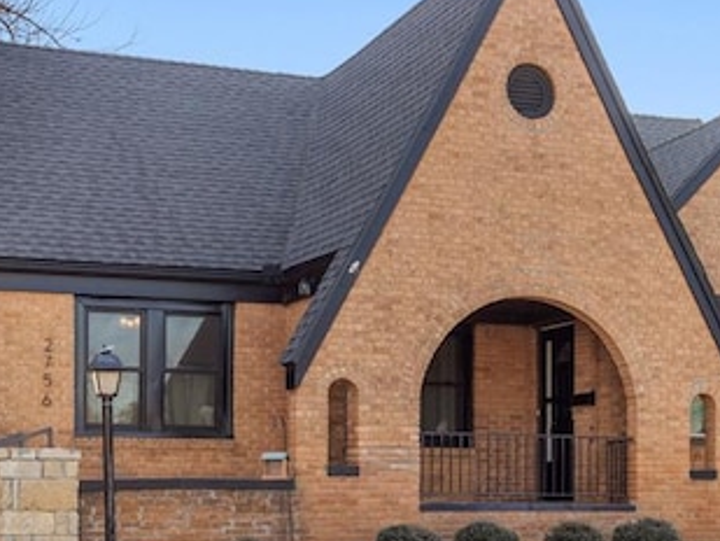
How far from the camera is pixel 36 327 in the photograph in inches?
611

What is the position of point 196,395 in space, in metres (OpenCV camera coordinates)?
(-1.87, 1.43, 16.44)

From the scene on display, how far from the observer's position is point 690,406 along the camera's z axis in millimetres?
16773

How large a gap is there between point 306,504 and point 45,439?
291 cm

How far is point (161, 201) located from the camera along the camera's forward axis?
17096mm

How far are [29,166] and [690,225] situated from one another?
8379 mm

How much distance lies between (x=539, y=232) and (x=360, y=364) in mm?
2640

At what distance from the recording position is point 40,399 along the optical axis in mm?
15490

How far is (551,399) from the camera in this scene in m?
18.6

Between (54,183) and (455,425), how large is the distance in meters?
5.73

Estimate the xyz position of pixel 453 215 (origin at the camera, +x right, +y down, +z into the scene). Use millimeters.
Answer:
(1020, -600, 15819)

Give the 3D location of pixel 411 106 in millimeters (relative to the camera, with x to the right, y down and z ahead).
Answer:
(579, -1860, 16353)

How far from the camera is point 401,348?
50.7 ft

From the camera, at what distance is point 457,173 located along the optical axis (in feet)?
52.0

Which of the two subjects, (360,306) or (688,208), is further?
(688,208)

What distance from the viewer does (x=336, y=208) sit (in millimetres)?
16507

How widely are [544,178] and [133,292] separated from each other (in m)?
4.78

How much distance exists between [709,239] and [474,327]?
11.0 feet

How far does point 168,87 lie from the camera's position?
19.4 metres
